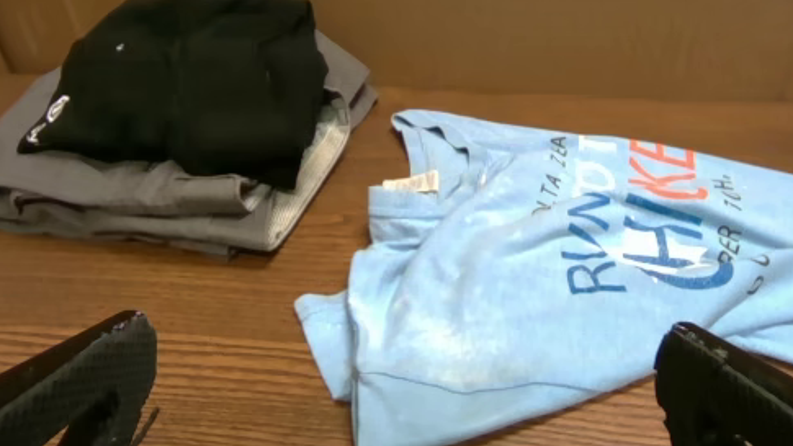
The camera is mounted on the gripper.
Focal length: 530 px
Forward gap along the gripper's axis between gripper tips and the small white tag seen at (425, 180)?
=> 30.9 cm
Is the T-shirt seen at (563, 242) still farther away than 11 cm along the line the tool tip is pointing?
=> yes
The dark garment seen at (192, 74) closer than 20 cm to the fingertips?
=> no
Lateral shift needed to align the end effector with the small white tag seen at (425, 180)?
=> right 1.3 cm
